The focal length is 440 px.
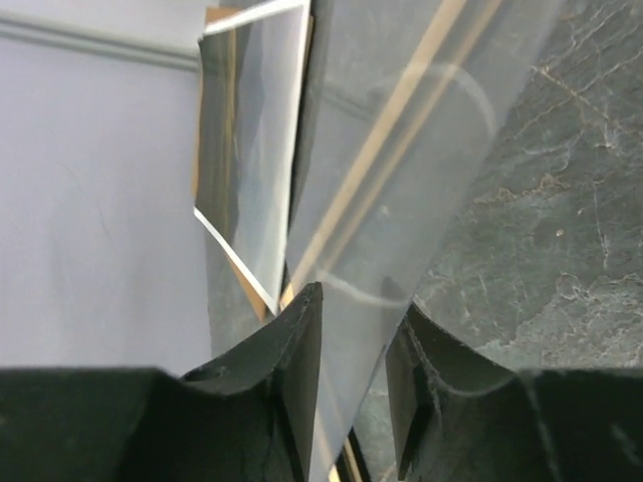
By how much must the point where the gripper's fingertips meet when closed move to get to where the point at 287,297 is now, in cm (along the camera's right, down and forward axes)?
(-4.1, 3.6, 26.3)

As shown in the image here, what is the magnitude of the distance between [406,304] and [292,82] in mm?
240

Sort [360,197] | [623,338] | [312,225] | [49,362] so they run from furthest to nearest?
[49,362] → [312,225] → [360,197] → [623,338]

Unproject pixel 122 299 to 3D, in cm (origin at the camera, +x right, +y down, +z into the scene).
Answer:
(-32.7, 9.7, 74.3)

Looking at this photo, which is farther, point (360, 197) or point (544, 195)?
point (360, 197)

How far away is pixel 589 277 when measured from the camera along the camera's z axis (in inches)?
6.26

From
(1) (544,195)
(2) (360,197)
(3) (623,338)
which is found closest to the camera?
(3) (623,338)

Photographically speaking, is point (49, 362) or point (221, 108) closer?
point (221, 108)

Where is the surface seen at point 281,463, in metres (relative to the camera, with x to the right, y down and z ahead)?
(-0.006, 0.036, 0.071)

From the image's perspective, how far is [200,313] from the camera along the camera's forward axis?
2.605 feet

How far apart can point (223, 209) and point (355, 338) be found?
361 mm

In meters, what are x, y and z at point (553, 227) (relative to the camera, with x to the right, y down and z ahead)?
(0.096, -0.006, 0.173)

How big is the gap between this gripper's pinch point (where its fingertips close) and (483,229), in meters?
0.092

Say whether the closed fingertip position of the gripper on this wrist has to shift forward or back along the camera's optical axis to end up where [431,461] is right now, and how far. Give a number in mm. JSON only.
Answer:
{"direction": "back", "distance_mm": 88}

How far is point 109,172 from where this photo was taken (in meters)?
0.759

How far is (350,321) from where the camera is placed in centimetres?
31.7

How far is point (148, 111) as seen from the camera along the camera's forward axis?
31.38 inches

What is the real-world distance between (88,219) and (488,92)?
0.704 m

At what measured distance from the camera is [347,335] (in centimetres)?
32.1

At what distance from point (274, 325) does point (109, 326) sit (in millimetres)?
720

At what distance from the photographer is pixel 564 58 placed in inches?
6.57

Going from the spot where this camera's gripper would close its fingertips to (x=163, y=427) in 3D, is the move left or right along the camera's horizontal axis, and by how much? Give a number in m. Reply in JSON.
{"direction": "left", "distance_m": 0.024}

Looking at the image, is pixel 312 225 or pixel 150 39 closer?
pixel 312 225

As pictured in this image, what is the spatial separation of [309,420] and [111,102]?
2.639 ft

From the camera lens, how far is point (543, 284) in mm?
177

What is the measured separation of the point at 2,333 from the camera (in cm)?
66.9

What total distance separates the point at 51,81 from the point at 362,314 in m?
0.705
